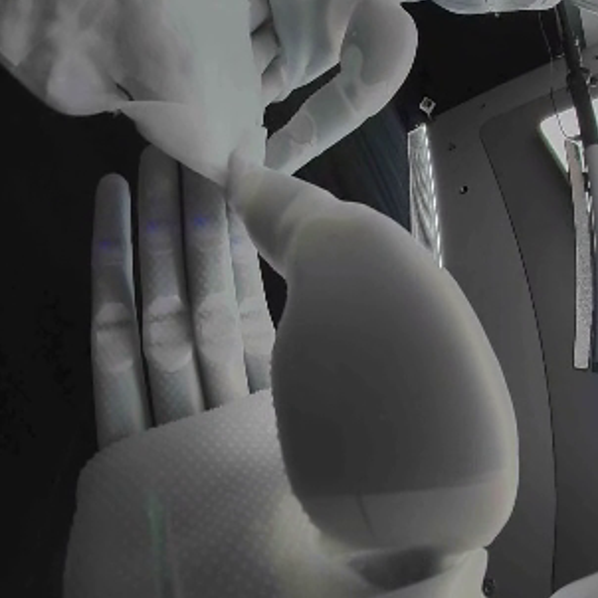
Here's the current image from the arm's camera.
The camera sees the spot at pixel <470, 197> at a depth of 160 cm.
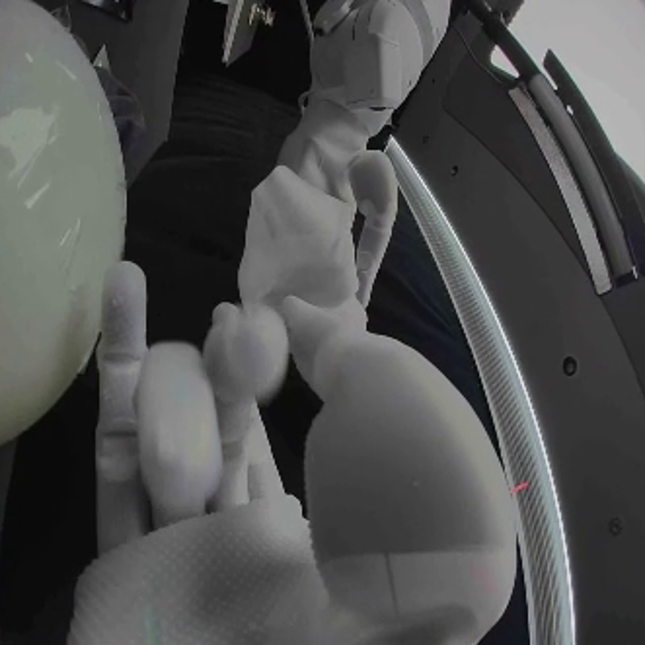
The camera sees the spot at pixel <396, 299> at a depth of 124 cm.
